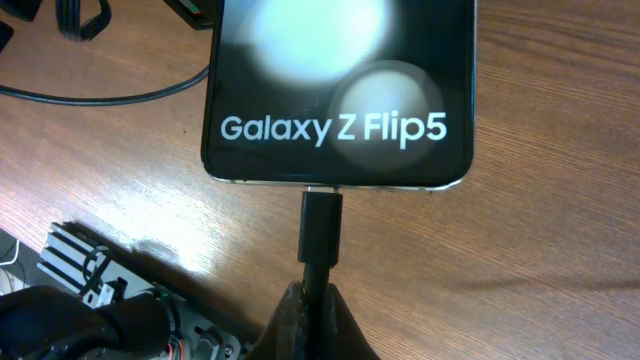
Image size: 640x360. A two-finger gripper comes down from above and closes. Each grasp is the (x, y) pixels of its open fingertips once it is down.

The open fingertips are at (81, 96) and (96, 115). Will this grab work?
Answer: Yes

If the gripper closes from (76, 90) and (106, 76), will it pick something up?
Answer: No

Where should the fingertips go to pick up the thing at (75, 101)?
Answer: [[87, 117], [94, 92]]

